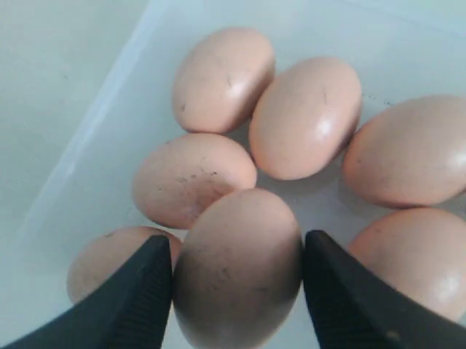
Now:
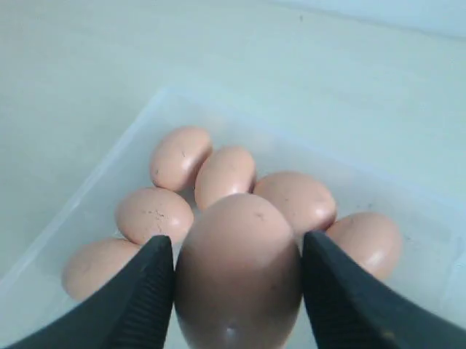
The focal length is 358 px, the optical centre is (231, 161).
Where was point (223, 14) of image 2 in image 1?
out of view
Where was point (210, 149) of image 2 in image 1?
[274, 67]
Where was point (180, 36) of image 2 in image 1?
out of view
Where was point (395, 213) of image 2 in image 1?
out of view
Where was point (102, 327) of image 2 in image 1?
on the gripper
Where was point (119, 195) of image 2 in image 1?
[137, 148]
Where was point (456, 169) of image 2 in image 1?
out of view
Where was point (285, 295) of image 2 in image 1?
on the gripper
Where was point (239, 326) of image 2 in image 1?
moved
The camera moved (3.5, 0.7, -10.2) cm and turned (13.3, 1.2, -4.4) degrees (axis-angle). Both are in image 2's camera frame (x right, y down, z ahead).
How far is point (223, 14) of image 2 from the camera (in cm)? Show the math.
Match in image 1: out of view, so can't triangulate
Depth by eye ≈ 38.8 cm
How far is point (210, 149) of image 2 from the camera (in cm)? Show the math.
Match in image 1: (274, 67)
Lens distortion: small
Without the rotation = (274, 67) rotated by (-13.3, -1.2, 4.4) degrees = (269, 155)
Parallax in x = 269 - 210 = 59 px
Pixels from centre = 269 - 231 = 38 px
Depth = (focal length · move right - pixels from centre · move ahead) / parallax = (358 · 3.5 - 38 · (-10.2)) / 59 = (1253 - (-387.6)) / 59 = 1640.6 / 59 = 27.8 cm
